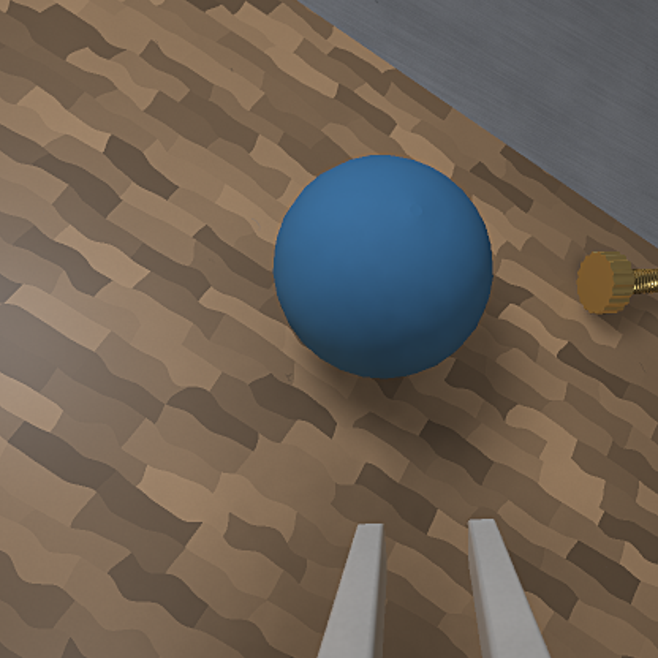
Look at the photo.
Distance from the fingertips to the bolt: 14.8 centimetres.
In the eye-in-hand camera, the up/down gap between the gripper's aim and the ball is 4.6 centimetres up.
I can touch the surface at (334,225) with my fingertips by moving 2.3 centimetres to the left, 5.6 centimetres up and 6.0 centimetres forward.
